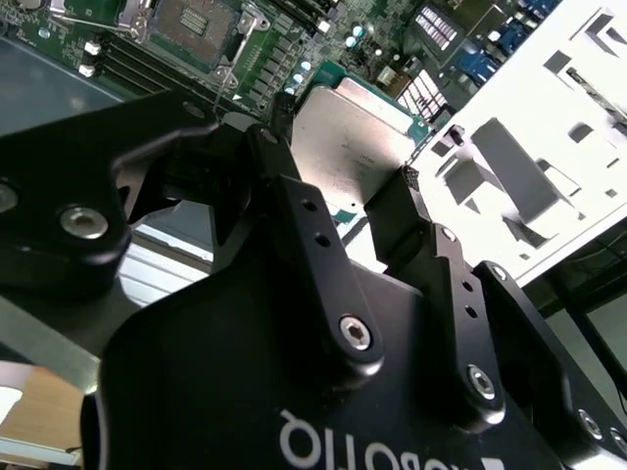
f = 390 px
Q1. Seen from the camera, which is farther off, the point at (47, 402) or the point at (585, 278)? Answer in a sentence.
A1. When the point at (47, 402) and the point at (585, 278) are compared by camera distance, the farther is the point at (585, 278).

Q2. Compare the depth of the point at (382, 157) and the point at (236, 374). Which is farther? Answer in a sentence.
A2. From the camera's viewpoint, the farther of the point at (382, 157) and the point at (236, 374) is the point at (382, 157).

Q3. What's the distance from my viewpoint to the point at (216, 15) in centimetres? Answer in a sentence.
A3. From where the picture was taken, the point at (216, 15) is about 30.6 cm away.

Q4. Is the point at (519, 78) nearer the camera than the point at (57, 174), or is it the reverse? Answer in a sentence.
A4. Out of the point at (519, 78) and the point at (57, 174), closest to the camera is the point at (57, 174).

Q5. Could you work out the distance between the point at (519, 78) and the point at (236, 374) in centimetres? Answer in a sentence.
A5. distance from the point at (519, 78) to the point at (236, 374) is roughly 20.1 cm

